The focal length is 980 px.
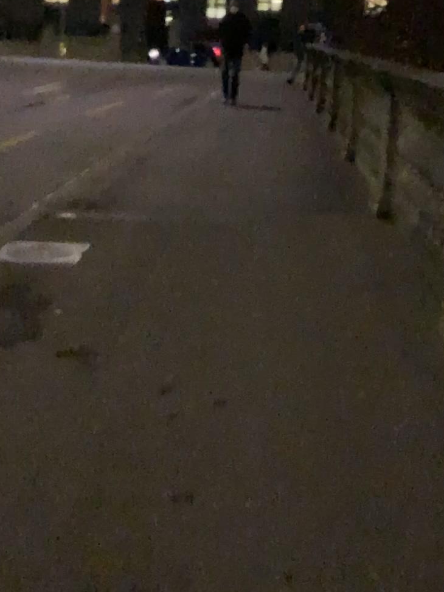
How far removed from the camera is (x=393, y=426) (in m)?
3.31

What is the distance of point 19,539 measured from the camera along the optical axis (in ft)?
8.55

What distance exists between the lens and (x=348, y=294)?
4949 mm

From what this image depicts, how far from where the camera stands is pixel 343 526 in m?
2.67

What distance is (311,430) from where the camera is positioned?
10.8 ft

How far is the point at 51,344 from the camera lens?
4140 mm

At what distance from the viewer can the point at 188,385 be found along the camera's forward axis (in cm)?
370

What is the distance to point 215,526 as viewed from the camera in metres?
2.67

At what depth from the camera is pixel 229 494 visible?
2.85m
